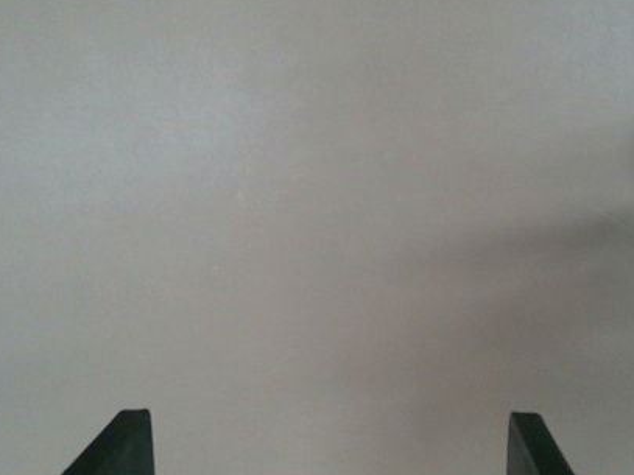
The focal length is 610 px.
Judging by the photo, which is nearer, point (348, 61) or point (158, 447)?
point (348, 61)

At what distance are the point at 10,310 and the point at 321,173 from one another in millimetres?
361

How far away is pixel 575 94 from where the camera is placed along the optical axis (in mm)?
576

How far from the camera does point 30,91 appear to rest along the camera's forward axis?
62.2cm

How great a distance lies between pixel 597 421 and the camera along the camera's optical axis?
632 mm

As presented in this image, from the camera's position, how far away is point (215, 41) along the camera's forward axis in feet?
1.960

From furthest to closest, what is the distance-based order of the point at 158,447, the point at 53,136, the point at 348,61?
the point at 158,447 → the point at 53,136 → the point at 348,61

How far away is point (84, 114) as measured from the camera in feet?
2.039

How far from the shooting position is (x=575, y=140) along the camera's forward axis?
1.916ft

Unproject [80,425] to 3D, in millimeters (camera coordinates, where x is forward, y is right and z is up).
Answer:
(681, -255, -204)

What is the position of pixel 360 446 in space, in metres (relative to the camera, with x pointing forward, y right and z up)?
(0.659, 0.048, -0.226)

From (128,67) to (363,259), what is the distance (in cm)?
30.3

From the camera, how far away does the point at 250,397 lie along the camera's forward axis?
66.0 cm

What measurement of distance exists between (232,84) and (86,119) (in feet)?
0.499

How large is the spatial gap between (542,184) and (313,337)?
284 mm

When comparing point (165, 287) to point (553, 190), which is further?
point (165, 287)

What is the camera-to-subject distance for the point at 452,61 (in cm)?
58.1

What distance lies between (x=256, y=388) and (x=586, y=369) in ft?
1.158

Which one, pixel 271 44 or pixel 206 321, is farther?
pixel 206 321

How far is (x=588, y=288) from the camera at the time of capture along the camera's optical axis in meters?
0.609

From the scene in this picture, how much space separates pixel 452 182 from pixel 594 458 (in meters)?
0.342

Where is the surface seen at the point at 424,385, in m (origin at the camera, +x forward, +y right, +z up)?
(0.641, 0.115, -0.158)

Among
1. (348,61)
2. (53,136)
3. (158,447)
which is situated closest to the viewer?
(348,61)
